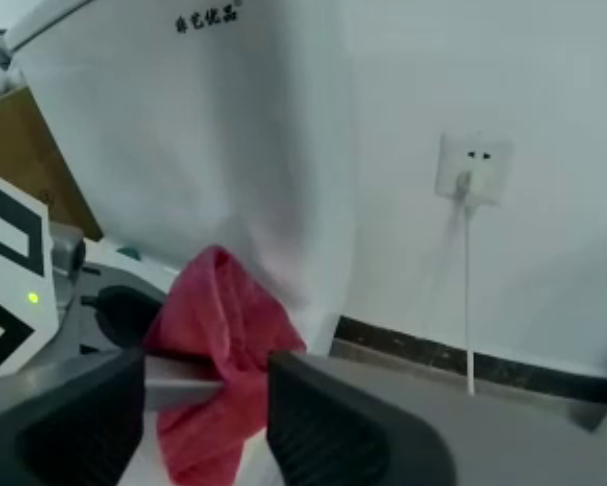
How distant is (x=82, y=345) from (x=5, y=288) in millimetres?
63

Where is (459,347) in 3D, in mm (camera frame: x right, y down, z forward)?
(306, 202, 616)

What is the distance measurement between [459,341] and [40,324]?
66.7 cm

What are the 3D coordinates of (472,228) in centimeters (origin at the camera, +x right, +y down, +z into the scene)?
(23.7, -1.5, 44.6)

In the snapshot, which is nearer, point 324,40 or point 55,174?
point 324,40

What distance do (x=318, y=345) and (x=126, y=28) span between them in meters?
0.349

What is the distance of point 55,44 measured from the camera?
19.7cm

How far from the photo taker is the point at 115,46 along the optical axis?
0.600 ft

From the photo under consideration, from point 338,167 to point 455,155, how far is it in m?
0.200

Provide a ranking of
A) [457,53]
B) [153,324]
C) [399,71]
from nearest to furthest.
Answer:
[153,324], [457,53], [399,71]

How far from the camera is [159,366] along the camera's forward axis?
6.34 inches

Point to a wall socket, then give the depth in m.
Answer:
(476,167), 0.381 m

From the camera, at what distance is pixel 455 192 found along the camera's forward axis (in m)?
0.417

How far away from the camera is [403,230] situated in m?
0.491

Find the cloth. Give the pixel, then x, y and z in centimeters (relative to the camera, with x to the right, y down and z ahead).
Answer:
[213,355], at (-5.0, 6.9, 18.1)

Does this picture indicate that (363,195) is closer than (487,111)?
No

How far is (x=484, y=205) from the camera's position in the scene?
1.365 ft

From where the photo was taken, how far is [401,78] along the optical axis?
34.8 centimetres

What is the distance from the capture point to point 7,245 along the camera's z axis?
0.091 metres
